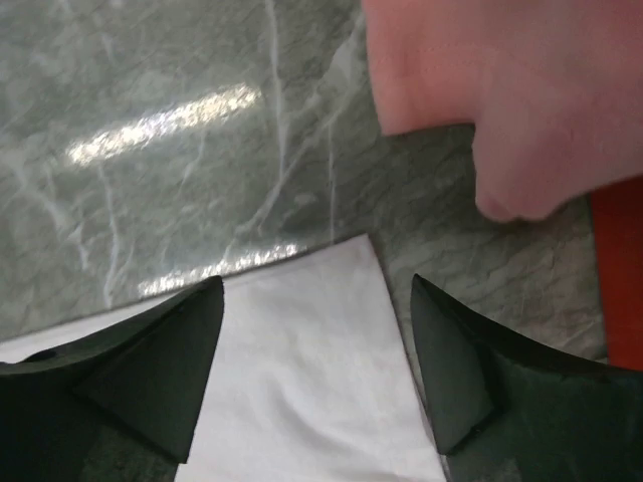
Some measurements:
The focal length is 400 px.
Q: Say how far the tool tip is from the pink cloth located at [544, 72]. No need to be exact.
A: 10 centimeters.
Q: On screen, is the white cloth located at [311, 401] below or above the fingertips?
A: Below.
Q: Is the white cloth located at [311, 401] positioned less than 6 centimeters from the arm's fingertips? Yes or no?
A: No.
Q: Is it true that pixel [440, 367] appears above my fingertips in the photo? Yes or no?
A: No.
